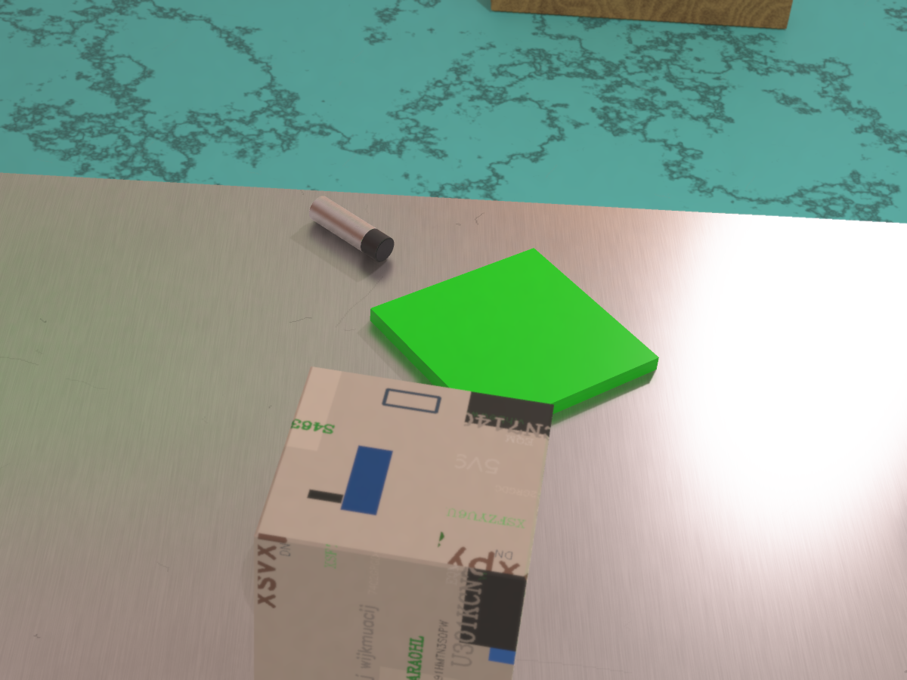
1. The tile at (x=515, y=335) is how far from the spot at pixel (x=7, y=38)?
about 157.4 centimetres
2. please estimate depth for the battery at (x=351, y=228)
about 87.6 centimetres
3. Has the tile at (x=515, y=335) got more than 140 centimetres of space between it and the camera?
no
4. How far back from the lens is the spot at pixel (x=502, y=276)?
about 86.2 centimetres
